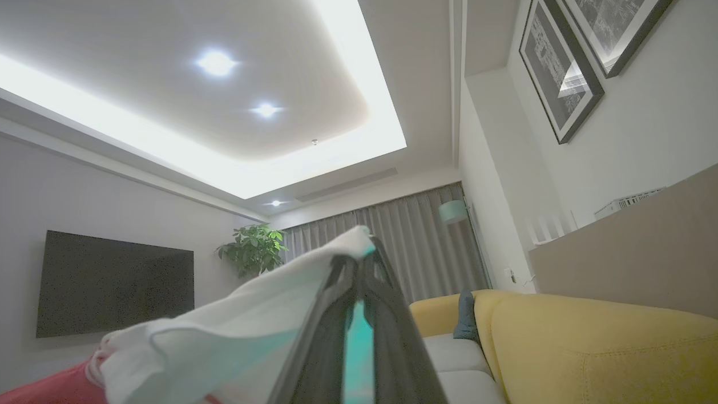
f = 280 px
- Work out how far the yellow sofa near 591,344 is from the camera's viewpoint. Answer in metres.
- About 0.415 metres.
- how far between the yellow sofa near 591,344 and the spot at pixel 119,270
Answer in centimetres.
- About 294.9 centimetres, straight-line.
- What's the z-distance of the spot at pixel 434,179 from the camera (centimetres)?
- That's 383.5 centimetres.
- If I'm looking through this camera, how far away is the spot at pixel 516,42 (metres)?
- Looks like 1.699 metres.
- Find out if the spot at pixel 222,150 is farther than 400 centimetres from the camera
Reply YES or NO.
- NO
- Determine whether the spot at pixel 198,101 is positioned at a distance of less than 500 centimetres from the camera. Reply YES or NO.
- YES
